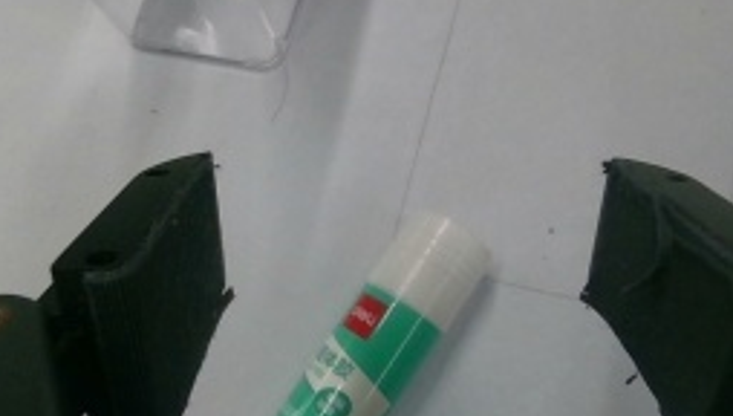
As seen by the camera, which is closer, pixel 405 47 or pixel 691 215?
pixel 691 215

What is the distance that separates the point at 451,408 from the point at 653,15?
0.138m

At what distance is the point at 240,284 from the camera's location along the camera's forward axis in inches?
7.55

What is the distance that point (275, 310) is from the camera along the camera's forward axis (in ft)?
0.614

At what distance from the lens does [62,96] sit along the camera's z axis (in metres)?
0.227

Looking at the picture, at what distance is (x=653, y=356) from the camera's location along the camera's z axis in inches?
3.75

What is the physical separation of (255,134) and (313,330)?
0.227 ft

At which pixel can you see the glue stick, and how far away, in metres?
(353, 385), 0.153 metres

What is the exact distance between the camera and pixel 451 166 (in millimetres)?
195

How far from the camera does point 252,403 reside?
0.179 meters

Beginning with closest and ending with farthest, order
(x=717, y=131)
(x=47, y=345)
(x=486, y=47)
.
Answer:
(x=47, y=345)
(x=717, y=131)
(x=486, y=47)

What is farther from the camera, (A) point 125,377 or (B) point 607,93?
(B) point 607,93

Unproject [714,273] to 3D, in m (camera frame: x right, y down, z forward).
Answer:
(0.045, 0.009, 0.081)

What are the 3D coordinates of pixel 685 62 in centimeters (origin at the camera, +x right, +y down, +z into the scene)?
(9.8, -4.5, 19.6)

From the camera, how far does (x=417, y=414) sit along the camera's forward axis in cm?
17.1

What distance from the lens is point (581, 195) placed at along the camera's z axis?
0.186m

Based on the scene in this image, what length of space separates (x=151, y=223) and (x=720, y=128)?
17.0 cm

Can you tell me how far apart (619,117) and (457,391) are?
3.79 inches
